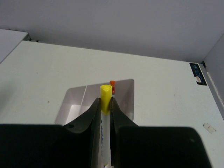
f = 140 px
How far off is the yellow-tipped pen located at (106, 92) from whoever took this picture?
13.9 centimetres
